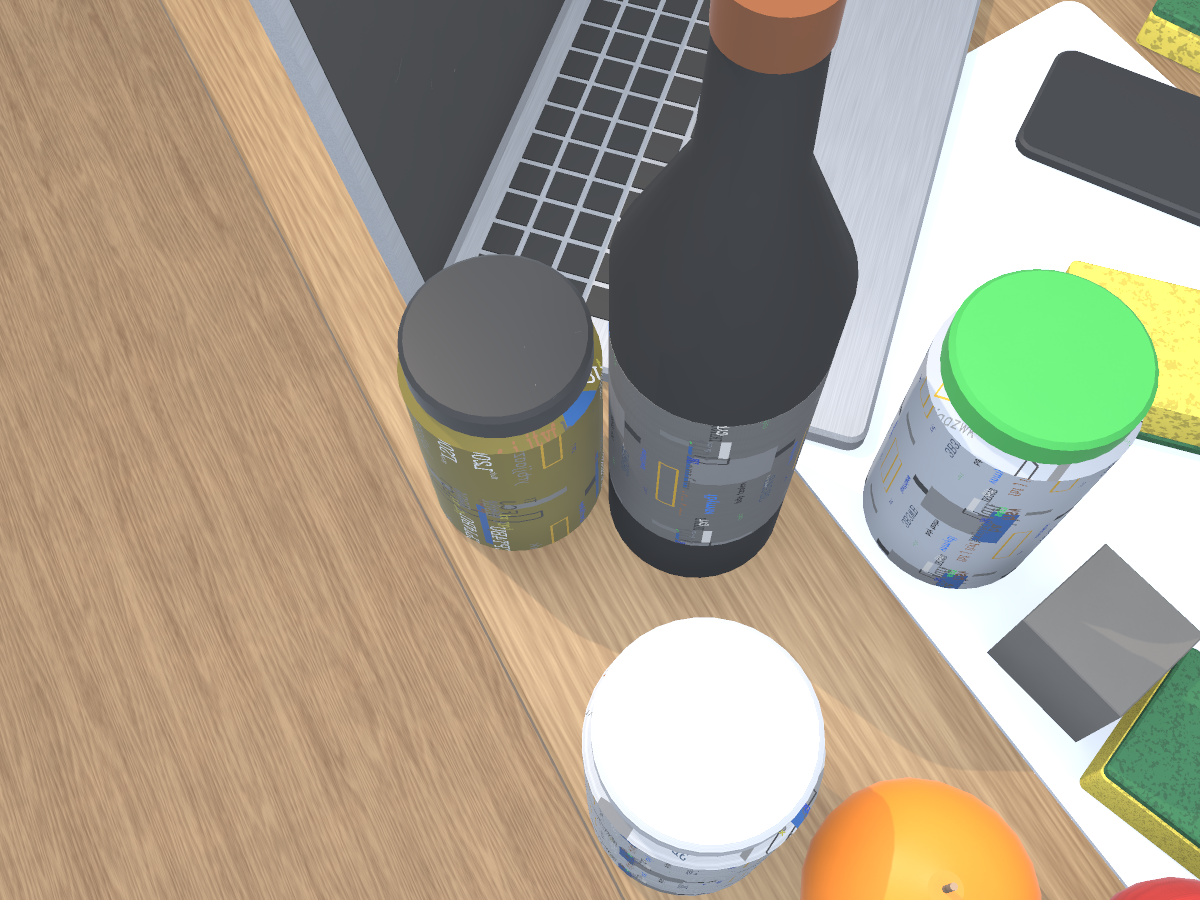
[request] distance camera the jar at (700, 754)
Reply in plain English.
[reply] The z-distance from the camera to the jar at (700, 754) is 36.1cm.
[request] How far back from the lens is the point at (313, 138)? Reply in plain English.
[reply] The distance from the camera to the point at (313, 138) comes out to 61.8cm.
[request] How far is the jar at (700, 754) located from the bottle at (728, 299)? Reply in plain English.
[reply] A straight line from the jar at (700, 754) to the bottle at (728, 299) would be 13.7cm long.
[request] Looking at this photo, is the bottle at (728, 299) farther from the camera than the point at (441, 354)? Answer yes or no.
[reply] No.
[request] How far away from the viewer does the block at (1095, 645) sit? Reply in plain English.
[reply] Looking through the camera, the block at (1095, 645) is about 45.1cm away.
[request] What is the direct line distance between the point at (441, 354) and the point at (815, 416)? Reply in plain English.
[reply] Straight-line distance, the point at (441, 354) to the point at (815, 416): 19.0cm.
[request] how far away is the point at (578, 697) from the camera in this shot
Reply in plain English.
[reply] Relative to the camera, the point at (578, 697) sits at a depth of 49.5cm.
